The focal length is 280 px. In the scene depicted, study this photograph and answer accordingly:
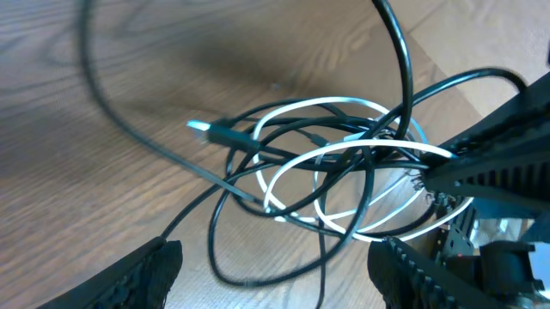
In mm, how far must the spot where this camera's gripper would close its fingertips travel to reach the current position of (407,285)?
42

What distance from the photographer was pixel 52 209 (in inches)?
11.90

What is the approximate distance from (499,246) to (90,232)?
0.55m

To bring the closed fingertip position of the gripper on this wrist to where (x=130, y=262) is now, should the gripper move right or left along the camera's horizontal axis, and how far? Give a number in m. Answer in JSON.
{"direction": "left", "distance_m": 0.038}

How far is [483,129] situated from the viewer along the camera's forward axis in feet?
0.47

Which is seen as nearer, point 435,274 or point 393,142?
point 435,274

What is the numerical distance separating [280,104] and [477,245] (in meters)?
0.47

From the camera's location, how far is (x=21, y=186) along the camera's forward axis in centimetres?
29.8

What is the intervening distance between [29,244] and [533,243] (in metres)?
0.61

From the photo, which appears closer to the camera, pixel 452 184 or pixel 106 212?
pixel 452 184

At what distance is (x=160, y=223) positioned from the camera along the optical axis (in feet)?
1.13

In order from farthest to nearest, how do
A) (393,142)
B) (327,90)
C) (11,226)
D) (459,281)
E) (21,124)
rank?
(327,90) > (21,124) > (11,226) > (393,142) > (459,281)

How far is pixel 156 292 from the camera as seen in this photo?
0.09 meters

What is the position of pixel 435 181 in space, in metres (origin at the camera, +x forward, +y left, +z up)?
(0.154, -0.087, -0.015)

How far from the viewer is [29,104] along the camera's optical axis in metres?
0.33

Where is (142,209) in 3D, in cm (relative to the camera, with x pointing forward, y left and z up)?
(34.1, 16.6, -6.8)

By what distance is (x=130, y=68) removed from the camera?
0.40 meters

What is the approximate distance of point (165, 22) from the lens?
1.489ft

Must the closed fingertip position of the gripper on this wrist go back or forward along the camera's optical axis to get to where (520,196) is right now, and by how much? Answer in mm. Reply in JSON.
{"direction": "forward", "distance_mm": 48}

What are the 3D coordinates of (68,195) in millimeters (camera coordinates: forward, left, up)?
(313, 237, -46)

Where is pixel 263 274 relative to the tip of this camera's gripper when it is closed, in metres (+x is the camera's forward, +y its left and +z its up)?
(0.284, 0.018, -0.129)

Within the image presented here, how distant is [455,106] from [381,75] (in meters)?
0.27

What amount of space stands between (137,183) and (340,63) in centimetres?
47.7

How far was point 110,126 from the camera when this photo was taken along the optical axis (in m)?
0.36

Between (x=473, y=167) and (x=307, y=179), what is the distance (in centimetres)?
33.1

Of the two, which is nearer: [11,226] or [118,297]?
[118,297]

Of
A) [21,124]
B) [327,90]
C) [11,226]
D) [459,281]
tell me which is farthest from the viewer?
[327,90]
